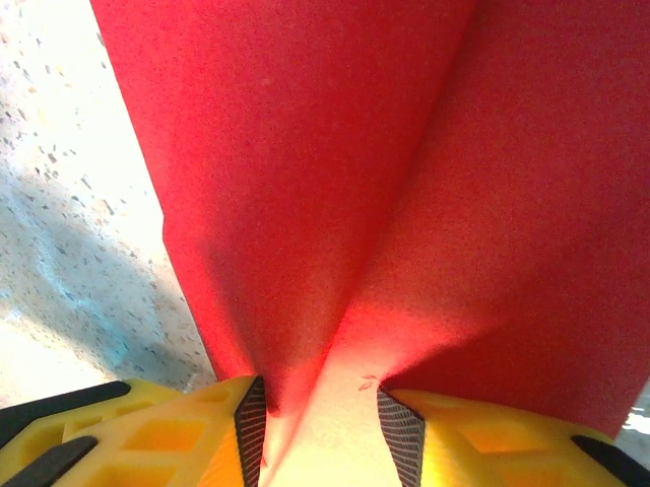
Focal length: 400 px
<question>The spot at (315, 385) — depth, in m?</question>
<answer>about 0.097m</answer>
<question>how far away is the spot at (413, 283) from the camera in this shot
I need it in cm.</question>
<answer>about 6.9cm</answer>
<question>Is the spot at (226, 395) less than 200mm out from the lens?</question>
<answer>yes</answer>
